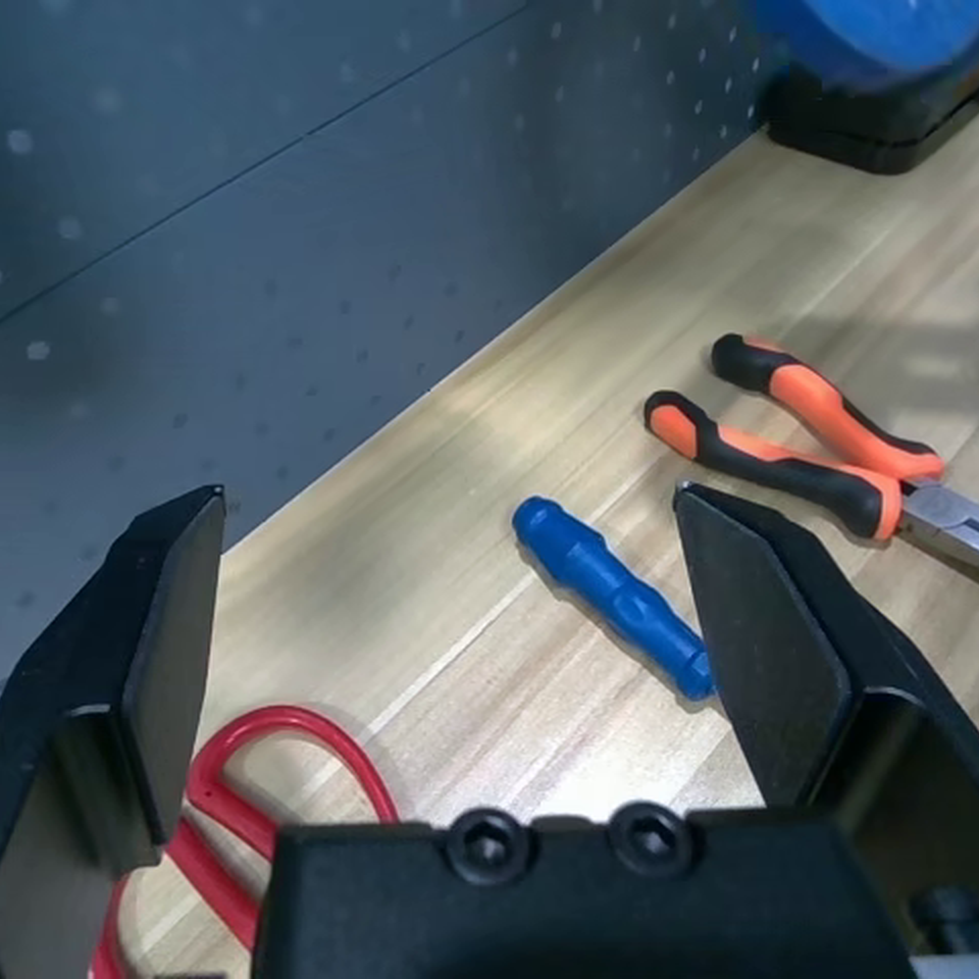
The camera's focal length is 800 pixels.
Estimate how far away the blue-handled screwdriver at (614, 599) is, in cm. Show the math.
True span ~ 1.6 cm
Endpoints: (602, 612), (637, 578)
Apparent span = sqrt((637 - 602)**2 + (612 - 578)**2) = 49 px
Distance = focal length * true span / apparent span = 800 * 1.6 / 49 = 26.1 cm
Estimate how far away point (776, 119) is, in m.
0.46
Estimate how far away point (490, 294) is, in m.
0.37
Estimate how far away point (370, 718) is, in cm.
26.8
